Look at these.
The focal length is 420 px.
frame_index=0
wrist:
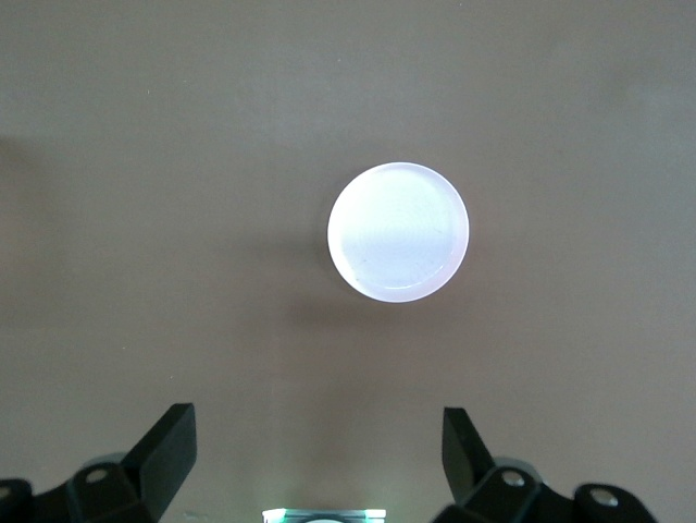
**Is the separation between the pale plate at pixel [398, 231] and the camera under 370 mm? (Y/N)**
N

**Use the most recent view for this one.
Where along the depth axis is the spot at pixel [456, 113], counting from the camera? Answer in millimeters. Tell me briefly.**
536 mm from the camera.

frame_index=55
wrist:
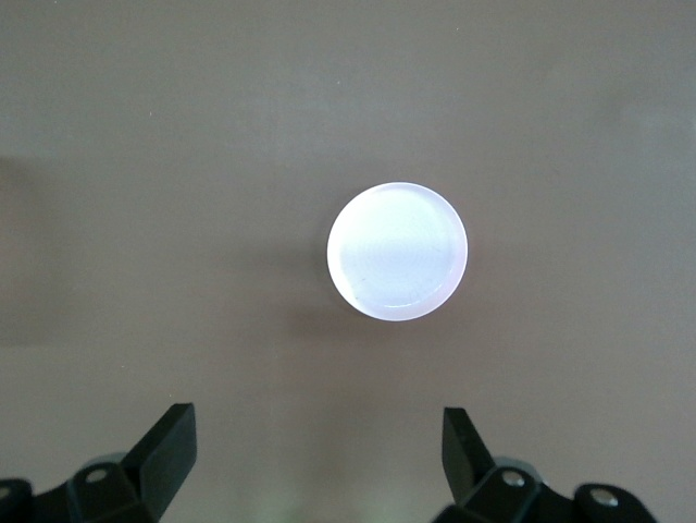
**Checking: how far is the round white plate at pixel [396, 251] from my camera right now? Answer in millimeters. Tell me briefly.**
Estimated at 566 mm.

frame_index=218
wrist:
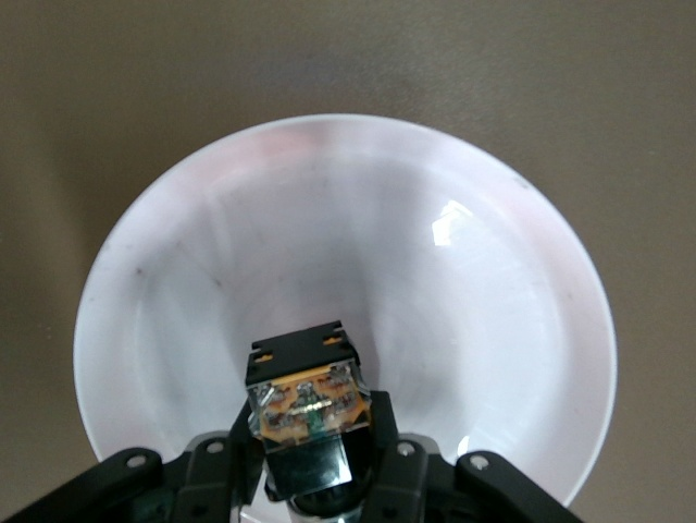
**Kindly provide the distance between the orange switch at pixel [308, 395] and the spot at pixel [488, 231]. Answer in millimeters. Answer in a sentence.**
I'd say 79 mm.

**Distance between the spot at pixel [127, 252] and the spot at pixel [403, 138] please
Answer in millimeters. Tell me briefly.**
98 mm

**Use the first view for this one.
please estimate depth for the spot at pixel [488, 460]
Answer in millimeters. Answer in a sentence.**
It's roughly 115 mm from the lens.

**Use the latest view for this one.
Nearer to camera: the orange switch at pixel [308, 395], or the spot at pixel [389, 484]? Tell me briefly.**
The spot at pixel [389, 484].

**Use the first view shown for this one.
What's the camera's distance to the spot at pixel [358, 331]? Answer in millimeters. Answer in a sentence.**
I'd estimate 598 mm.

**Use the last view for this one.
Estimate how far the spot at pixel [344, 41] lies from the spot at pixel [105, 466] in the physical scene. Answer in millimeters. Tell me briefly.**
Close to 141 mm.

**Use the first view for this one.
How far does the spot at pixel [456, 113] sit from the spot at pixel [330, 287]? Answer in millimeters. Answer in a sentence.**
I'd say 281 mm.

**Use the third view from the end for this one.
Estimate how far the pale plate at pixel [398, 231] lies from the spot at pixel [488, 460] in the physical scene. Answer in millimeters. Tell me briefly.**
roughly 458 mm

